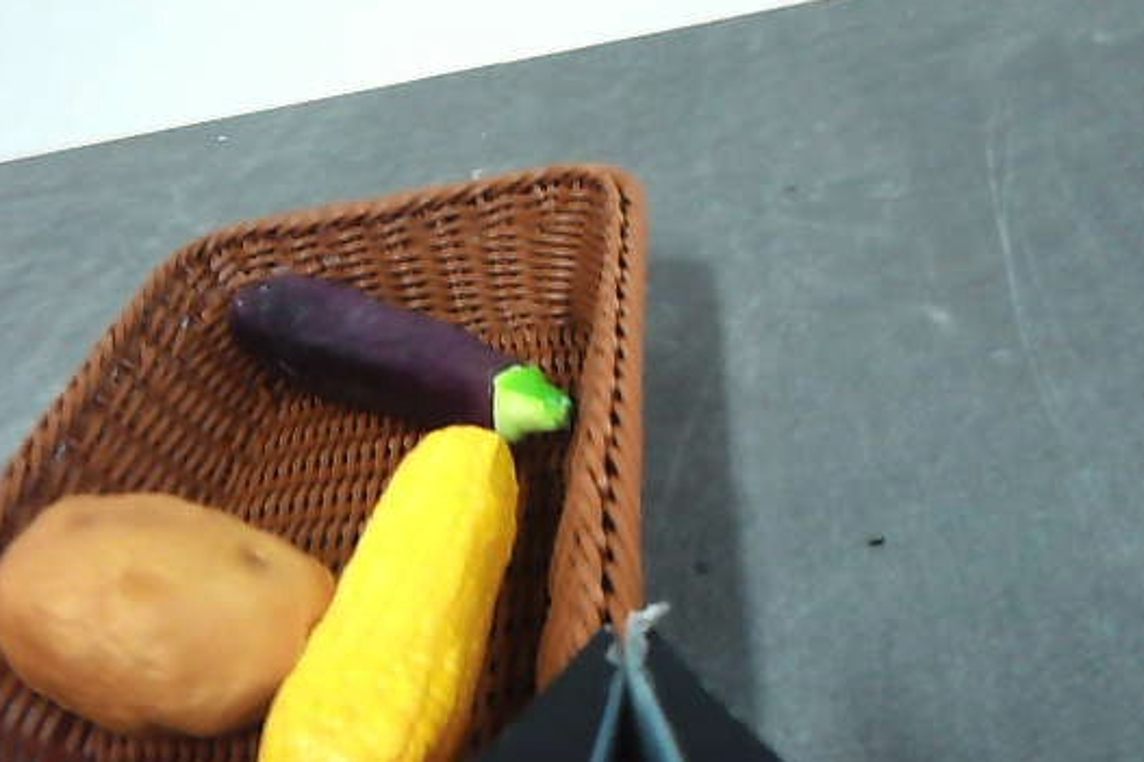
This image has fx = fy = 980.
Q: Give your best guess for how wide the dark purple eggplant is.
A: 1.5 inches
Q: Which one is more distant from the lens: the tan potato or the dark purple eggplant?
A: I'd go with the dark purple eggplant.
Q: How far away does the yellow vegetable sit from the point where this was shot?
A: It's 9.1 inches away.
